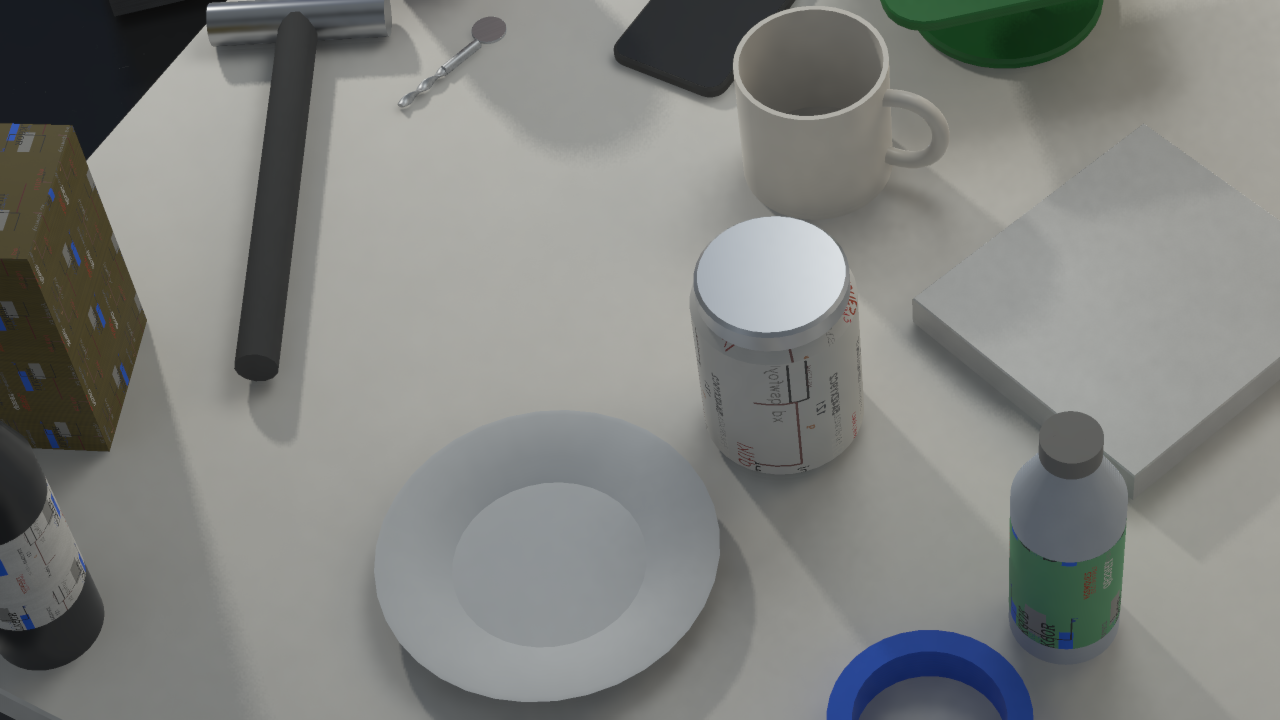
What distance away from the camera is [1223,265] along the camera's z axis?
1531 mm

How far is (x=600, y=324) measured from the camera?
1.576m

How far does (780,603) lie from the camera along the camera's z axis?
4.768 feet

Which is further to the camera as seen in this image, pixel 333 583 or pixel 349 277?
pixel 349 277

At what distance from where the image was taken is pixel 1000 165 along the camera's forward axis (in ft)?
5.309

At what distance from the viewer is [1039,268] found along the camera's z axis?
1.542 meters

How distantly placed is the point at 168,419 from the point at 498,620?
0.240 m

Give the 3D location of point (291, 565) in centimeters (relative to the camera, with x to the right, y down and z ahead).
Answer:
(-18.6, 10.9, 149.7)

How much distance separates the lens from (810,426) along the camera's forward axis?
1.465 metres

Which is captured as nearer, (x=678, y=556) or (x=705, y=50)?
(x=678, y=556)

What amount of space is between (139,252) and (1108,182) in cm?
56.0

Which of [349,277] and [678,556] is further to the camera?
[349,277]

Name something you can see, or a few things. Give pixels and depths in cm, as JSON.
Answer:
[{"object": "coin", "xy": [489, 30], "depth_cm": 172.1}, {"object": "box", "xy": [61, 296], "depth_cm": 147.1}]

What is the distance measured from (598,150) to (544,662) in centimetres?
35.6

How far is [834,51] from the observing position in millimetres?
1614

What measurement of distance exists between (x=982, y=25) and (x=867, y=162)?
14.8cm

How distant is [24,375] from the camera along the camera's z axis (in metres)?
1.505

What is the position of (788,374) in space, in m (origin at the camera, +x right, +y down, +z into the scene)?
(0.075, 0.007, 1.425)
